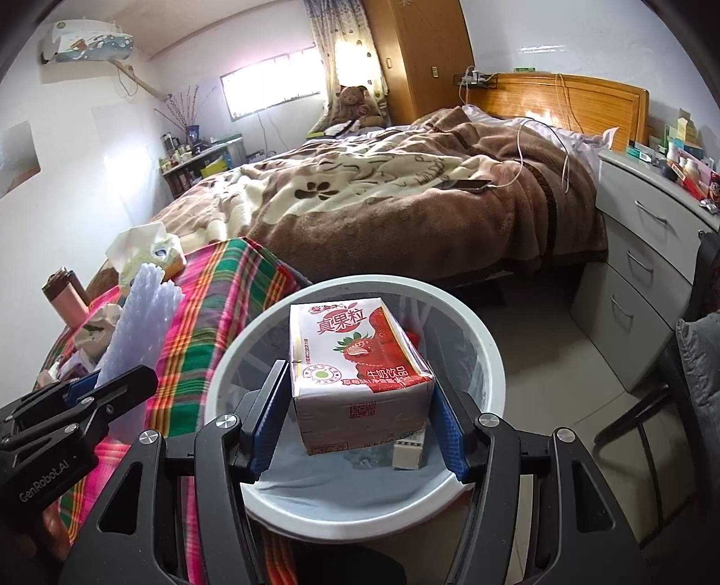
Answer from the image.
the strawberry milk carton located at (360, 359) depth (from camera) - 11 centimeters.
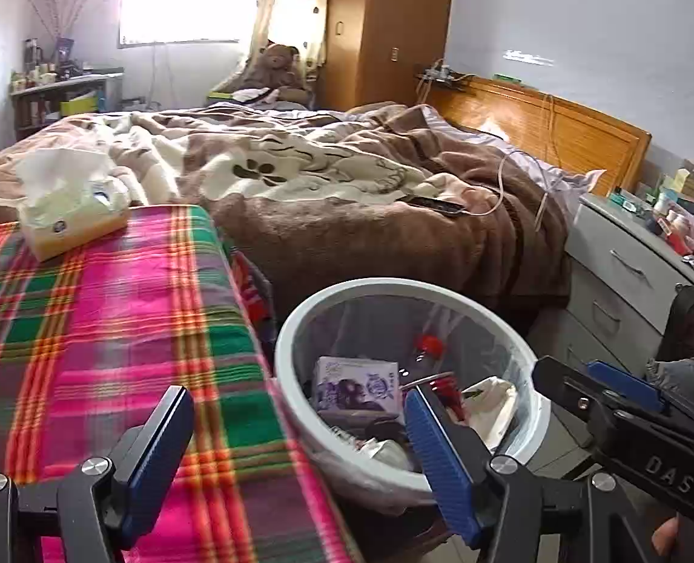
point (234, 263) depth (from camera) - 55 centimeters.
